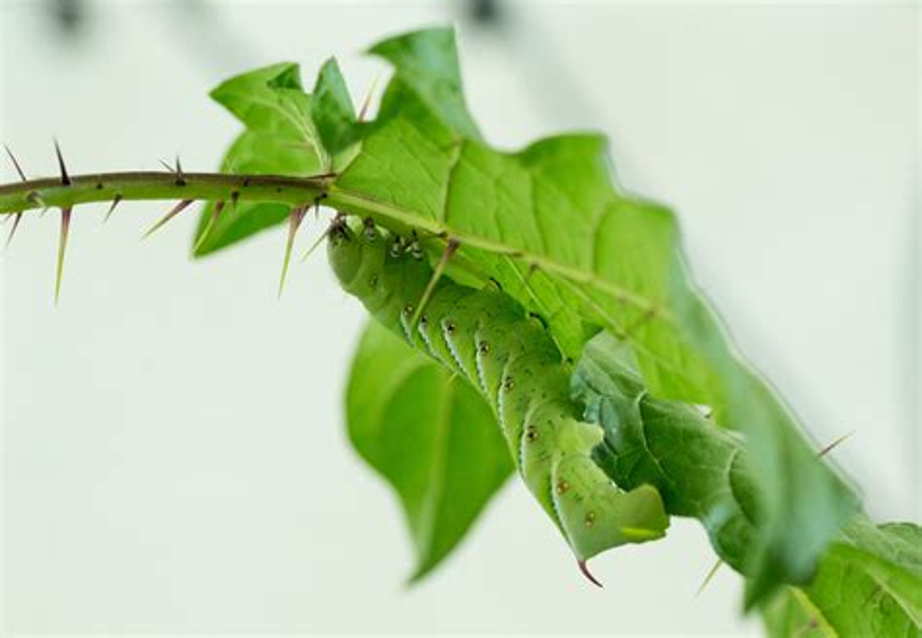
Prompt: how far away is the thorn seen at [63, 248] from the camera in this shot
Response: 327 mm.

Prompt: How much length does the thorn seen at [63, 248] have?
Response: 15 mm.

